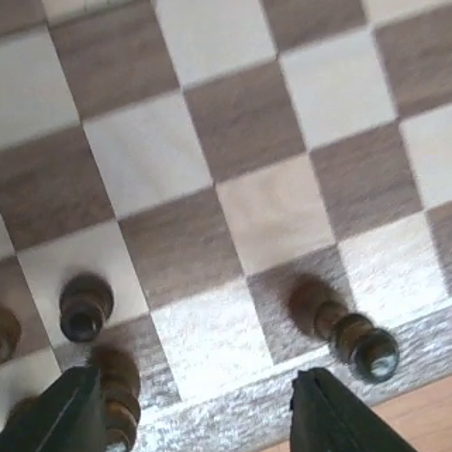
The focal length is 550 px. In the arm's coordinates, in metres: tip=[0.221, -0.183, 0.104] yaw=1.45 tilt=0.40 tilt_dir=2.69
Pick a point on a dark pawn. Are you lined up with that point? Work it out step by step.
Dark pawn: pixel (88, 299)
Going straight down, the gripper lands at: (167, 304)
Error right in the picture ≈ -0.022 m
Error up in the picture ≈ 0.007 m
Picture right, in the arm's axes = (cos(yaw), sin(yaw)) = (cos(1.45), sin(1.45)) = (0.121, 0.993)
Picture up, in the arm's axes = (-sin(yaw), cos(yaw)) = (-0.993, 0.121)
Move = error right · picture right + error up · picture up = -0.022 · (0.121, 0.993) + 0.007 · (-0.993, 0.121) = (-0.010, -0.021) m
Goal = tip + move = (0.221, -0.183) + (-0.010, -0.021) = (0.211, -0.204) m
Length of the move = √((-0.010)² + (-0.021)²) = 0.023 m
Lined up (within 0.02 m)? 0.023 ≥ 0.02, so no
